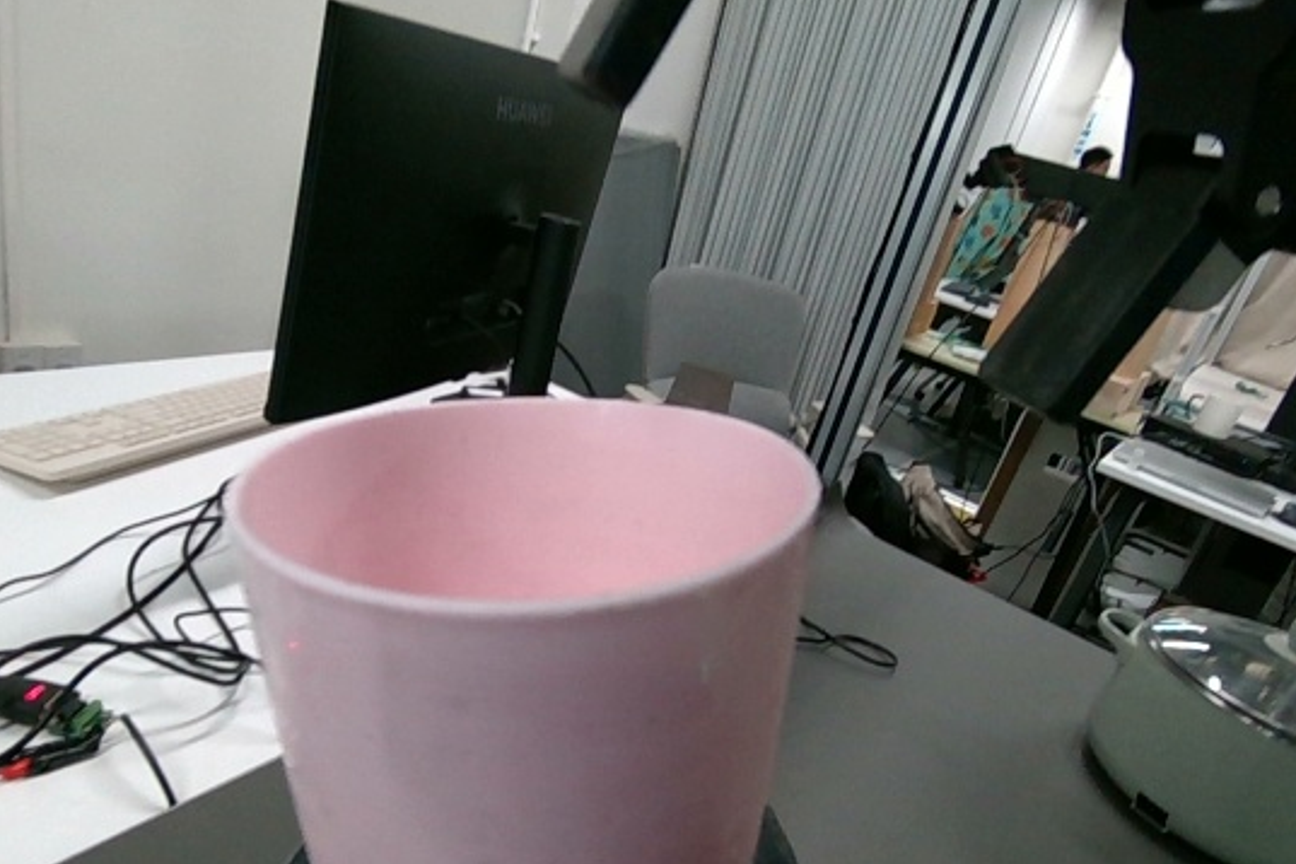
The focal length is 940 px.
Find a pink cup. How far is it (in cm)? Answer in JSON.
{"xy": [524, 604], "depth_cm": 7.8}
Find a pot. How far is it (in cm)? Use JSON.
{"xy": [1234, 725], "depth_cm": 73.7}
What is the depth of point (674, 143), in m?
2.48
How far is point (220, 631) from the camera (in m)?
0.74
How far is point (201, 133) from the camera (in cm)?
218.7
